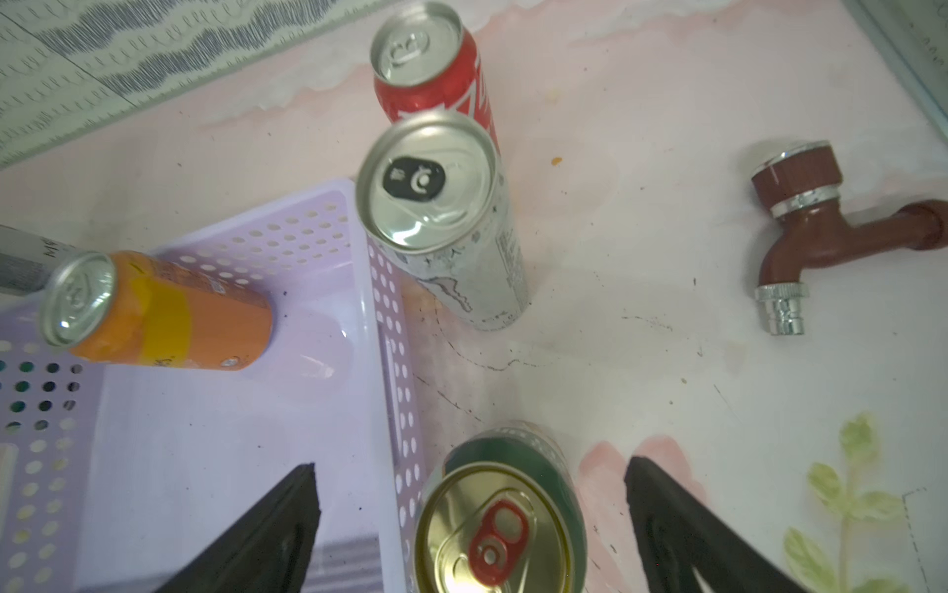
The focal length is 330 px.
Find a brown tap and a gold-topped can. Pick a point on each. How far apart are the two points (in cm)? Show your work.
Brown tap: pixel (798, 180), depth ≈ 19.6 cm
Gold-topped can: pixel (501, 534), depth ≈ 11.2 cm
Gap across the image ≈ 22.9 cm
Depth gap = 19.6 - 11.2 = 8.4 cm
Total distance = √(gap across the image² + depth gap²) = √(22.9² + 8.4²) = 24.4 cm
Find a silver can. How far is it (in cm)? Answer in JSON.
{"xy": [432, 200], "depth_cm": 11.8}
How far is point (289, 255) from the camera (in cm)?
26.6
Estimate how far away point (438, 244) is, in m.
0.114
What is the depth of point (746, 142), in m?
0.241
